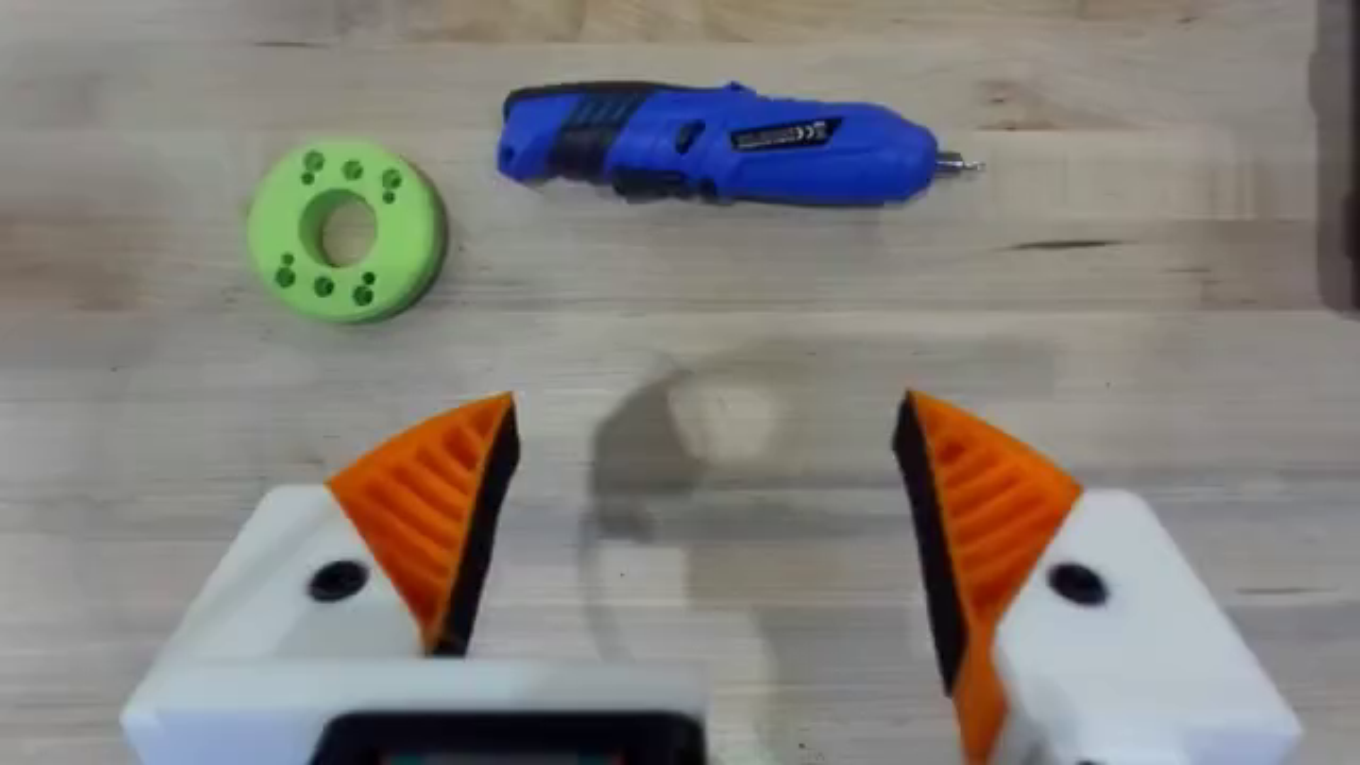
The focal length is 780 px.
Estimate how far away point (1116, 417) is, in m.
0.387
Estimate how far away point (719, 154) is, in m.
0.351
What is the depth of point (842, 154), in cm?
35.4
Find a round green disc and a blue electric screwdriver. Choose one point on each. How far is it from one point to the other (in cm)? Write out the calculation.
Round green disc: at (332, 173), depth ≈ 37.3 cm
Blue electric screwdriver: at (659, 139), depth ≈ 35.4 cm
Gap across the image ≈ 15.8 cm
Depth gap = 37.3 - 35.4 = 1.9 cm
Straight-line distance = √(gap across the image² + depth gap²) = √(15.8² + 1.9²) = 15.9 cm
